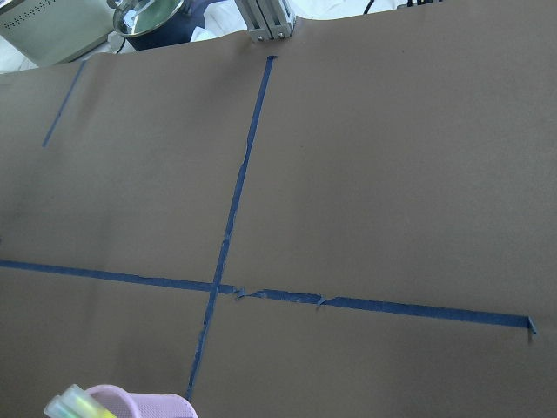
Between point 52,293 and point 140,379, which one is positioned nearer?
point 140,379

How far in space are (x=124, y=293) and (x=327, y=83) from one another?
37.0 centimetres

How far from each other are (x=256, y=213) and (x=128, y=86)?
0.37m

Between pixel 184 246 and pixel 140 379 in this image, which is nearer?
pixel 140 379

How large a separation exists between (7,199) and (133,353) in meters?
0.39

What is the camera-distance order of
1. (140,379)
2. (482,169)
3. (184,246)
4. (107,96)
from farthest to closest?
(107,96) → (184,246) → (140,379) → (482,169)

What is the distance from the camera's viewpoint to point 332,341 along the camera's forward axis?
383 mm

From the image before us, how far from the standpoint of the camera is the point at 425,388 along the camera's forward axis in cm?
34.0

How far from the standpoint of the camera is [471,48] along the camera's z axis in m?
0.47

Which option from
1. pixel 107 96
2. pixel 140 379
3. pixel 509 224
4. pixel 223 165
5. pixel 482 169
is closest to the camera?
pixel 509 224

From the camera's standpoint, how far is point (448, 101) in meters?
0.45

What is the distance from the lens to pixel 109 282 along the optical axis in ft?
1.67

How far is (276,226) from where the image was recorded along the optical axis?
45.9 cm

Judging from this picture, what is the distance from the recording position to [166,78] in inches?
25.52

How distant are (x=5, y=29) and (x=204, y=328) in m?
0.82

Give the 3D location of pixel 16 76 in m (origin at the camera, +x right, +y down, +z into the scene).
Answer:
(-0.546, -0.272, 0.830)

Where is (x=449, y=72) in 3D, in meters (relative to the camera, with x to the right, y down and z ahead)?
(0.198, -0.157, 0.468)

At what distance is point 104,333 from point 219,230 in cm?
18.2

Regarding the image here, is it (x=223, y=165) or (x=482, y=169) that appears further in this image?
(x=223, y=165)

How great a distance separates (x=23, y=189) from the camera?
65.6cm

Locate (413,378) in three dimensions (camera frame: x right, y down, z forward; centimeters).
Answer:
(11.6, 14.7, 34.6)

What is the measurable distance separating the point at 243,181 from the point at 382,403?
28.9 centimetres

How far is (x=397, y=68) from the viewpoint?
497 mm
